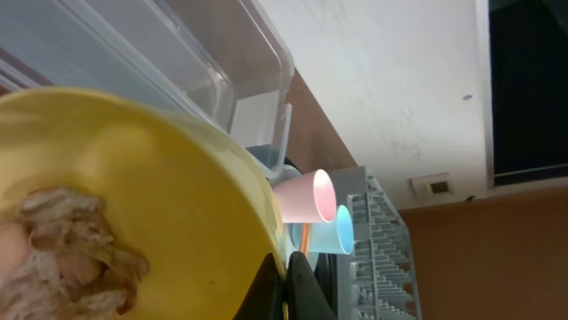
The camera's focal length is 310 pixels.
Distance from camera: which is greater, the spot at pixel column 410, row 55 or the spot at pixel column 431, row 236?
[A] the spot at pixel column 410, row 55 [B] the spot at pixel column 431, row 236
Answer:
B
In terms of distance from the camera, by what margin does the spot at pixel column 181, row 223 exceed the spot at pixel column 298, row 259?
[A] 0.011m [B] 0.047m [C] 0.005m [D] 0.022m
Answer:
B
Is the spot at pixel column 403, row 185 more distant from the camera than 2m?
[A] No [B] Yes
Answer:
A
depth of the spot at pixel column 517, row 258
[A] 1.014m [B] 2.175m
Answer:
A
